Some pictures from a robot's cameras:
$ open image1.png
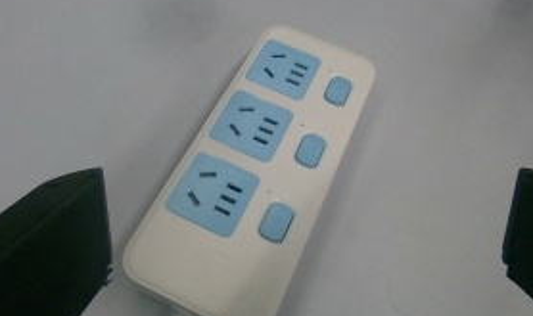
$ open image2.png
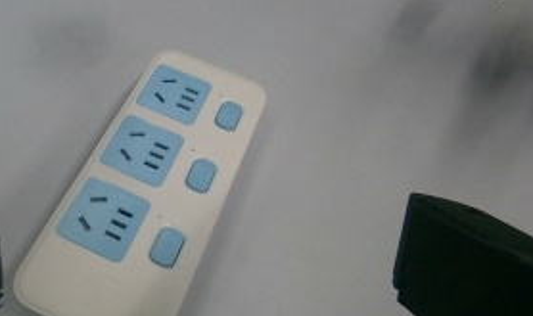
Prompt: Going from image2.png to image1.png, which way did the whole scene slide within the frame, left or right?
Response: right

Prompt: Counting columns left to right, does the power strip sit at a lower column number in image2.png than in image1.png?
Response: yes

